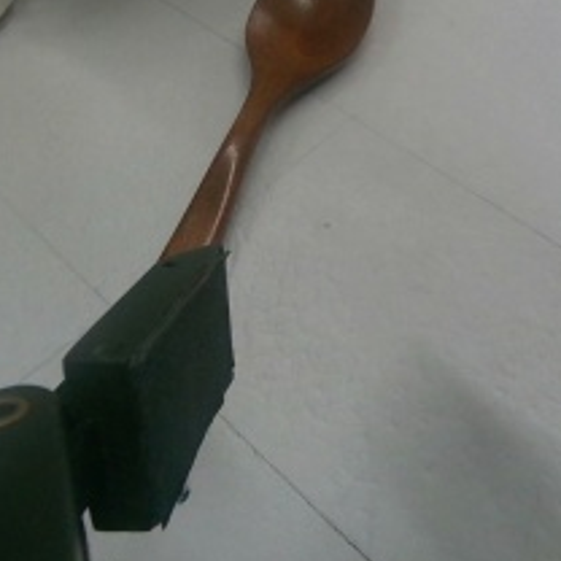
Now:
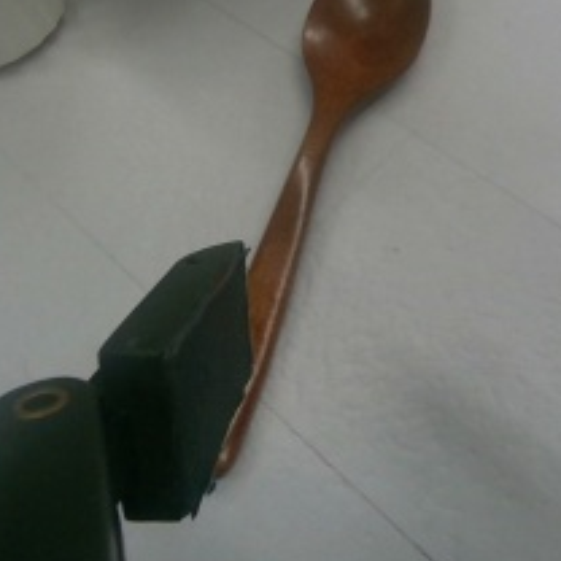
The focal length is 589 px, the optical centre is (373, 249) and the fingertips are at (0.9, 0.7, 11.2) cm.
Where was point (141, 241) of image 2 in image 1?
[67, 216]
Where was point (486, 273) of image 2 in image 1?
[418, 249]
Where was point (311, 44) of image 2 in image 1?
[254, 32]
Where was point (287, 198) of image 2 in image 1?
[215, 170]
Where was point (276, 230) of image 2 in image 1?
[201, 200]
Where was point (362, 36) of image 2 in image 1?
[306, 27]
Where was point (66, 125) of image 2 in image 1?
[3, 105]
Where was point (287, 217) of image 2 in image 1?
[213, 188]
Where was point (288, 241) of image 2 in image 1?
[213, 211]
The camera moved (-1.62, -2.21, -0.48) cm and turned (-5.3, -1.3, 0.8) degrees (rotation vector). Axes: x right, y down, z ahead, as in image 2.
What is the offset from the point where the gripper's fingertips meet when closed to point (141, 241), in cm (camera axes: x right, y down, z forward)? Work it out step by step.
In image 1: (67, 216)
Lens distortion: small
With the camera's turn undone = (67, 216) rotated by (5.3, 1.3, -0.8) degrees = (80, 166)
Parallax in y = 166 − 241 = -75 px
Pixels from centre = 166 − 249 = -83 px
Depth = (focal length × move down − pixels from centre × move ahead) / parallax = (589 × (-2.21) − (-83) × (-0.48)) / (-75) = (-1301.69 − 39.84) / (-75) = -1341.53 / (-75) = 17.9 cm
Right of the camera = (x − centre x) × depth / focal length = (141 − 373) × 17.9 / 589 = -7.1 cm
Down from the camera = (y − centre y) × depth / focal length = (241 − 249) × 17.9 / 589 = -0.2 cm
Offset = (right, down, depth) − fingertips = (-7.1, -0.2, 17.9) − (0.9, 0.7, 11.2) = (-8.0, -0.9, 6.7) cm
Between the fingers? no
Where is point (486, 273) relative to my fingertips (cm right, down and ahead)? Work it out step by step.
In image 1: (418, 249)
Lens distortion: small
With the camera's turn undone = (418, 249) rotated by (5.3, 1.3, -0.8) degrees = (431, 194)
Parallax in y = 194 − 273 = -79 px
Pixels from centre = 194 − 249 = -55 px
Depth = (focal length × move down − pixels from centre × move ahead) / parallax = (589 × (-2.21) − (-55) × (-0.48)) / (-79) = (-1301.69 − 26.4) / (-79) = -1328.09 / (-79) = 16.8 cm
Right of the camera = (x − centre x) × depth / focal length = (486 − 373) × 16.8 / 589 = 3.2 cm
Down from the camera = (y − centre y) × depth / focal length = (273 − 249) × 16.8 / 589 = 0.7 cm
Offset = (right, down, depth) − fingertips = (3.2, 0.7, 16.8) − (0.9, 0.7, 11.2) = (2.3, 0.0, 5.6) cm
Between the fingers? no
